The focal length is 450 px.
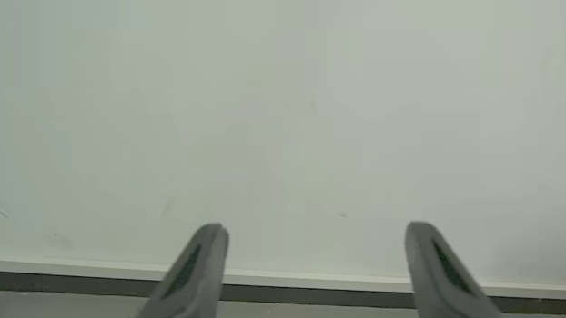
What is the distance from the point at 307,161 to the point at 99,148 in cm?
30.4

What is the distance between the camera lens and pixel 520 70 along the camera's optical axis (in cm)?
63.6

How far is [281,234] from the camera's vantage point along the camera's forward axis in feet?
2.42

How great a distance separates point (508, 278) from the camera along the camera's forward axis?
808 millimetres

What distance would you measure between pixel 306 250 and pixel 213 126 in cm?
26.8

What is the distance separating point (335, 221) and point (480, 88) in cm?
30.2

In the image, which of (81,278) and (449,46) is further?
(81,278)

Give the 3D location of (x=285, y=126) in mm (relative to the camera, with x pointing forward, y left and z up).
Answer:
(658, -5, 46)

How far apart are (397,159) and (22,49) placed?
0.54 metres

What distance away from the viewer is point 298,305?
800 mm

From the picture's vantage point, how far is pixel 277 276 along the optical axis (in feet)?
2.50

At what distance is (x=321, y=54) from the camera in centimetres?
61.7

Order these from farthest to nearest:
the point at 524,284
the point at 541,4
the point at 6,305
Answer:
1. the point at 524,284
2. the point at 6,305
3. the point at 541,4

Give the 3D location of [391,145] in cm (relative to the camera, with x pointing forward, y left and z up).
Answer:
(67.9, -16.8, 1.9)

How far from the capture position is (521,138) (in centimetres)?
68.2

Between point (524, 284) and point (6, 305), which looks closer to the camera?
point (6, 305)

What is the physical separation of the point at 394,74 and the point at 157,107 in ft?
1.10

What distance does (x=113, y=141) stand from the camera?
65.7 cm

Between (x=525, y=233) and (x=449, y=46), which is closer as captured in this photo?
(x=449, y=46)

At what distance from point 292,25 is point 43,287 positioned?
591mm

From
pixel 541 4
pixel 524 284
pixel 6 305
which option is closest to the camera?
pixel 541 4

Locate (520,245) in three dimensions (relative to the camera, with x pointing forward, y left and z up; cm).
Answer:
(77.4, -43.4, -15.8)

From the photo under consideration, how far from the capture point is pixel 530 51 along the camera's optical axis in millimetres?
625
